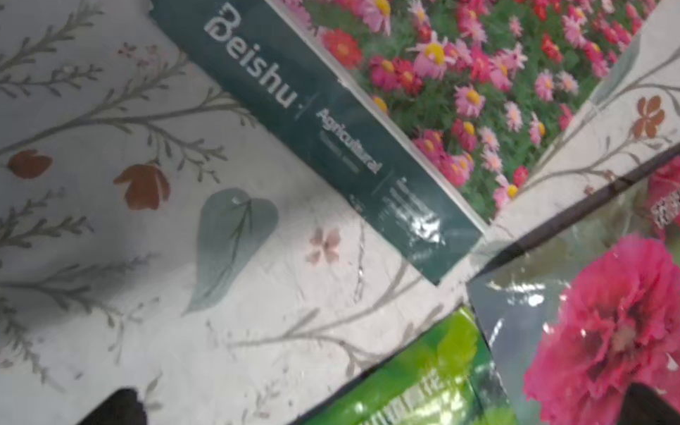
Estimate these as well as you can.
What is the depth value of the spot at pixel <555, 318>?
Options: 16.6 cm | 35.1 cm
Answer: 16.6 cm
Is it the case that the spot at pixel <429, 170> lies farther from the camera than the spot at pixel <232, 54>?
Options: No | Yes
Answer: Yes
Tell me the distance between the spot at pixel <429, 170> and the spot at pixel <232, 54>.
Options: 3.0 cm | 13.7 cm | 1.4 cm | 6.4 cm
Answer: 6.4 cm
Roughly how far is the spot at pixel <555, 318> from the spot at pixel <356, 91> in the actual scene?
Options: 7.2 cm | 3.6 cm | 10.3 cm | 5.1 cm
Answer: 10.3 cm
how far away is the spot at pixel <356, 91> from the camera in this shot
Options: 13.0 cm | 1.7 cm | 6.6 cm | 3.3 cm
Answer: 13.0 cm
